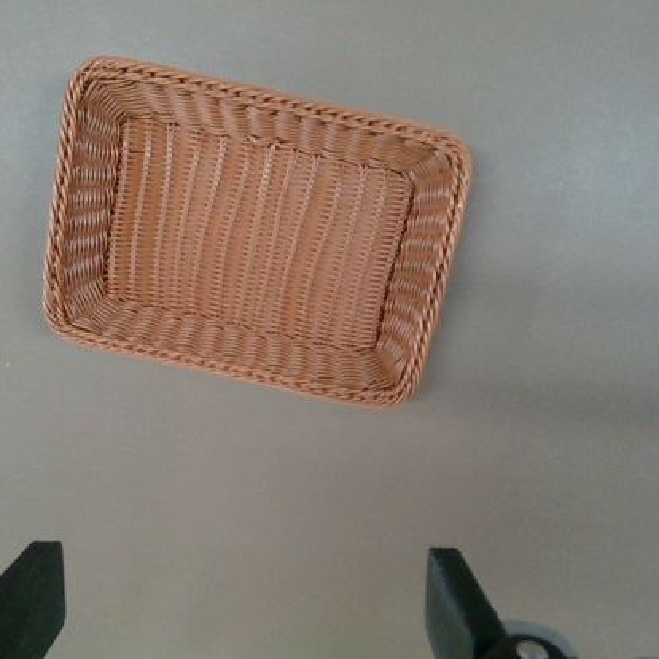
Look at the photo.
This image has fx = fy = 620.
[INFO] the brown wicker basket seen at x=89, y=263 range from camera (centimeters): 57.9
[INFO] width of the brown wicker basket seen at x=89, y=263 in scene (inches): 9.5
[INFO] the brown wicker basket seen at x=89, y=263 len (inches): 13.6
